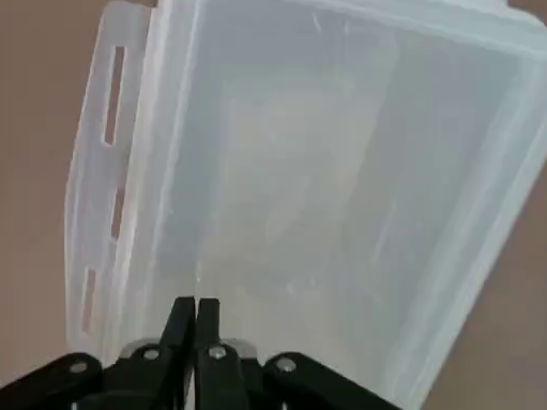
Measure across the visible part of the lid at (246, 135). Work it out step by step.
Actual span ≈ 28.4 cm
Endpoints: (84, 109), (532, 183)
Apparent span = √((532 - 84)² + (183 - 109)²) = 454 px
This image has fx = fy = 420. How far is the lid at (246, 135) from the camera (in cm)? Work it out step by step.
Distance = focal length × actual span / apparent span = 420 × 28.4 / 454 = 26.3 cm
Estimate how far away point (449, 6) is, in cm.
17.6
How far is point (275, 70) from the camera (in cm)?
26.0
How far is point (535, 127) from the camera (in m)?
0.239
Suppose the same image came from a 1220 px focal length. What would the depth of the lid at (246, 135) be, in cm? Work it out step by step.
Distance = focal length × actual span / apparent span = 1220 × 28.4 / 454 = 76.3 cm
